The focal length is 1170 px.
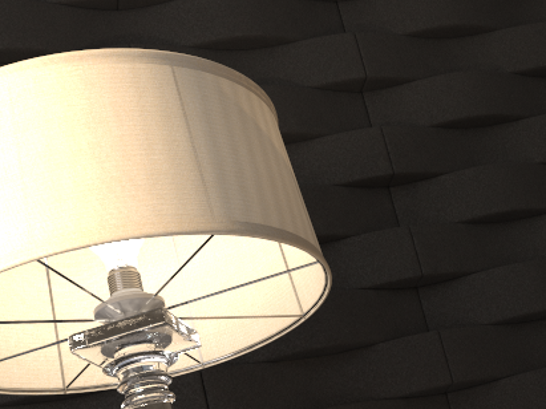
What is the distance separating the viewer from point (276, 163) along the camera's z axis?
1.36 metres

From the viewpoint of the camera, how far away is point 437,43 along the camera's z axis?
228 cm

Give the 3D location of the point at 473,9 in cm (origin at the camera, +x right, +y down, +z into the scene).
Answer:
(39, -38, 229)

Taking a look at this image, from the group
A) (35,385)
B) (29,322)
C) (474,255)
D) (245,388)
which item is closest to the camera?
(29,322)

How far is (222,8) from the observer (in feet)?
7.19

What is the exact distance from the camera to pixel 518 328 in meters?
2.02

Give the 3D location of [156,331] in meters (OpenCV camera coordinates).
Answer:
(-0.13, 0.14, 1.34)

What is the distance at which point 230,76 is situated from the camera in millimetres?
1375

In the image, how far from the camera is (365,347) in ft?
6.43

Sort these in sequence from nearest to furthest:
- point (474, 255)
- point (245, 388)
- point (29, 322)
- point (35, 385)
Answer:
point (29, 322), point (35, 385), point (245, 388), point (474, 255)

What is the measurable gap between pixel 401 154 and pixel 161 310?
880 millimetres

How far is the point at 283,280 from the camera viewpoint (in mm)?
1548

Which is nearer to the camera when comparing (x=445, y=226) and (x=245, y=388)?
(x=245, y=388)

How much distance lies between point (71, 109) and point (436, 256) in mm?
920

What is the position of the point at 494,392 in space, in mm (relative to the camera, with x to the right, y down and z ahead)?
(372, 319, 1956)

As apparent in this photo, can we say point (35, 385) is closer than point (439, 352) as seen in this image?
Yes

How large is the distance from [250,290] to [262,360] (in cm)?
35

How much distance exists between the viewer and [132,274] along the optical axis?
1.41 metres

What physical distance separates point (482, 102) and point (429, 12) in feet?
0.69

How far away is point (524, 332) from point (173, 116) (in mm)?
966

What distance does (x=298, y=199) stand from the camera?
4.51ft

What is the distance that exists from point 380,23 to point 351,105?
0.63ft

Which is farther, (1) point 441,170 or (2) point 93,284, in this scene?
(1) point 441,170
